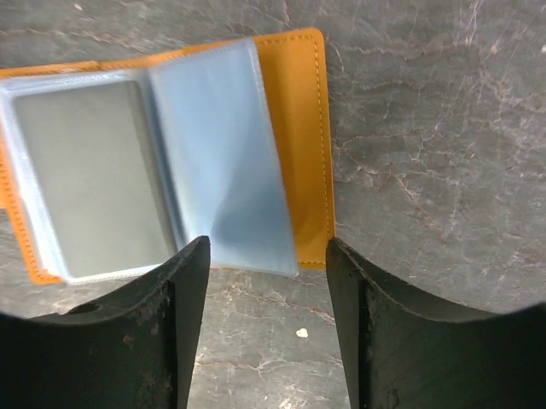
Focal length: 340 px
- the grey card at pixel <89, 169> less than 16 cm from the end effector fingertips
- yes
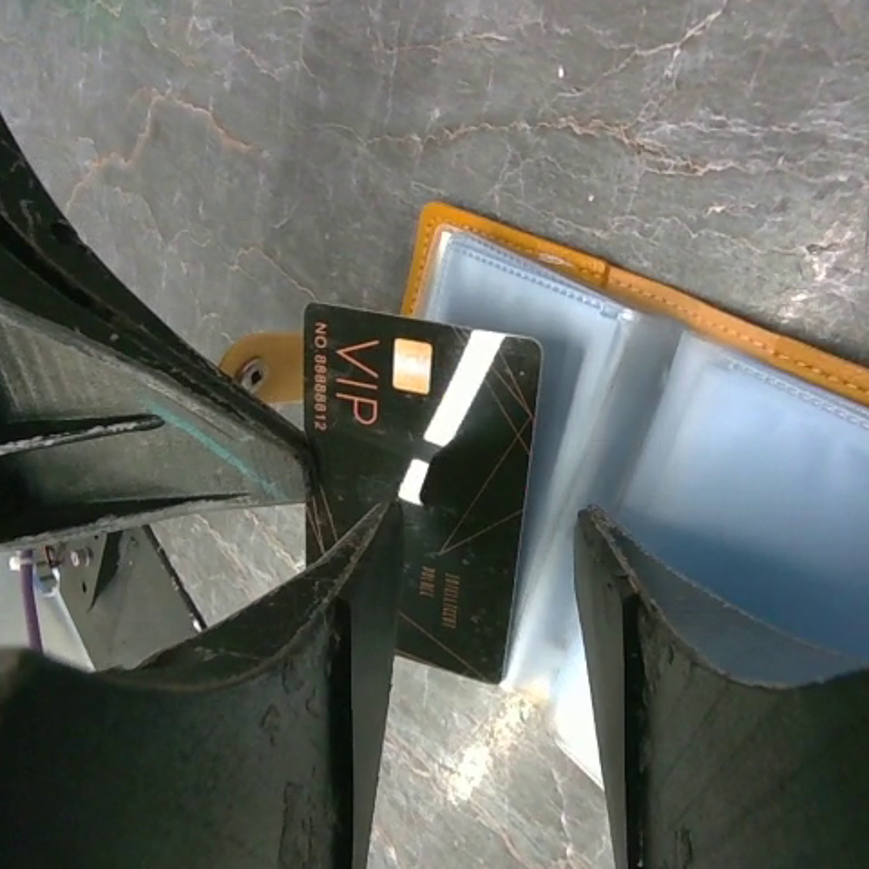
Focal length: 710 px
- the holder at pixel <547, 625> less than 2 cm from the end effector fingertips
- no
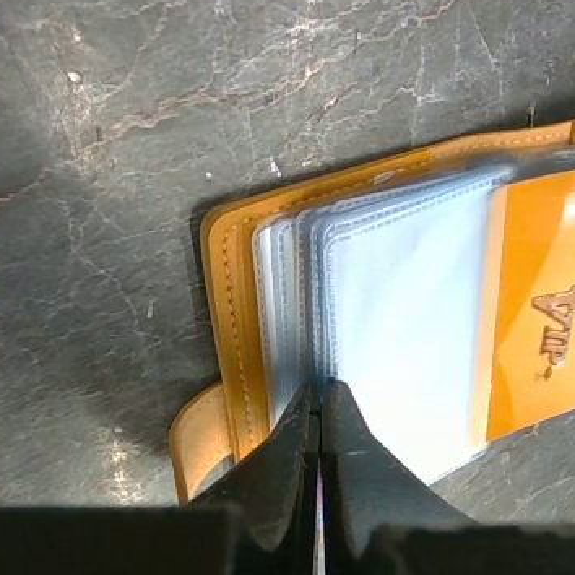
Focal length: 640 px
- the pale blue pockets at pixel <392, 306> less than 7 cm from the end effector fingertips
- yes
